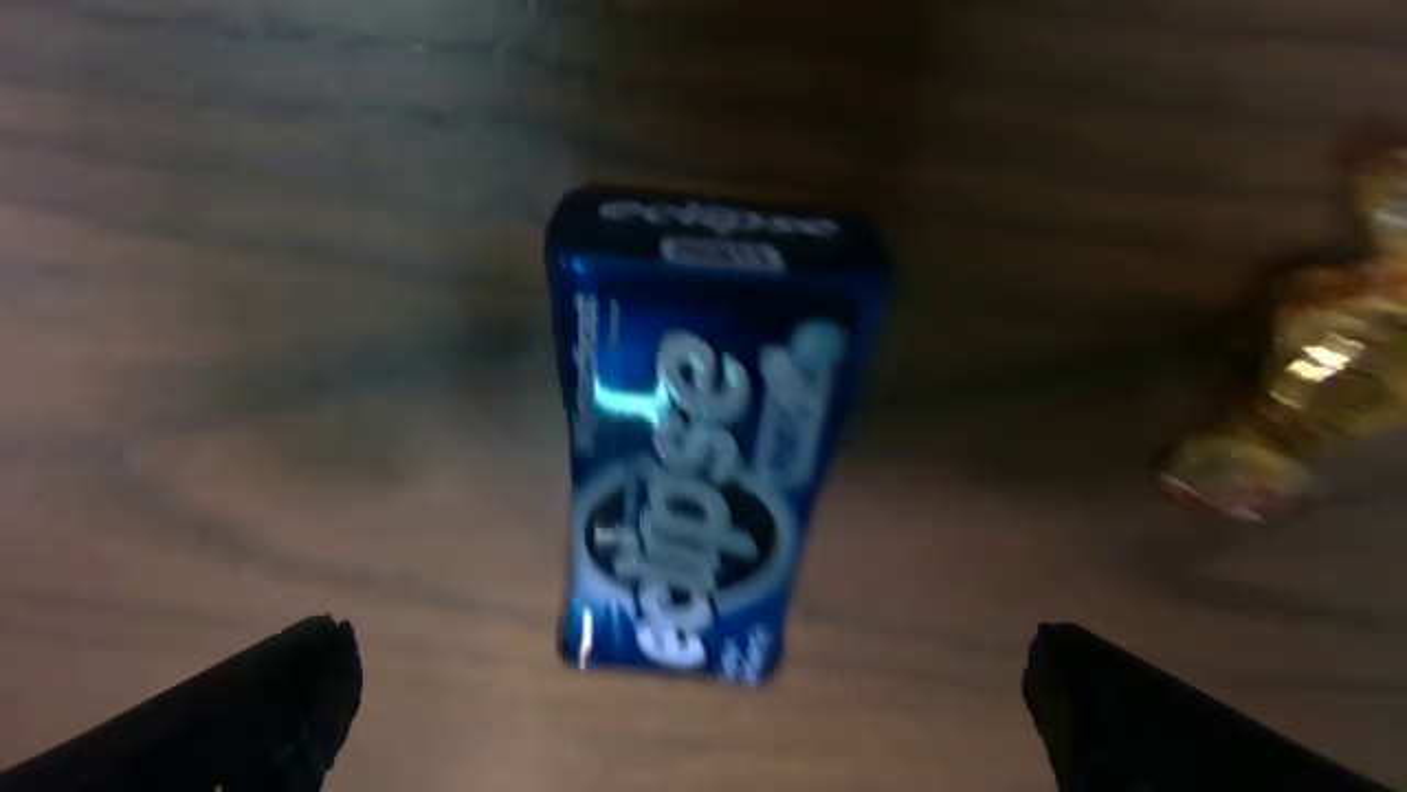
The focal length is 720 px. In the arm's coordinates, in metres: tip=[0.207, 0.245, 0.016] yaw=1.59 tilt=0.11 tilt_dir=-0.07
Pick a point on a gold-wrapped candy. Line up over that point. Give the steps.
Gold-wrapped candy: pixel (1326, 399)
Where the gripper would land: (703, 575)
Offset right in the image ≈ 0.090 m
Offset up in the image ≈ 0.025 m
Image right, in the arm's axes = (cos(yaw), sin(yaw)) = (cos(1.59), sin(1.59)) = (-0.019, 1.000)
Image up, in the arm's axes = (-sin(yaw), cos(yaw)) = (-1.000, -0.019)
Move = offset right × image right + offset up × image up = 0.090 × (-0.019, 1.000) + 0.025 × (-1.000, -0.019) = (-0.027, 0.090) m
Goal = tip + move = (0.207, 0.245) + (-0.027, 0.090) = (0.180, 0.335) m
Distance to move = √((-0.027)² + 0.090²) = 0.094 m
Lined up before the move (within 0.02 m)? 0.094 ≥ 0.02, so no
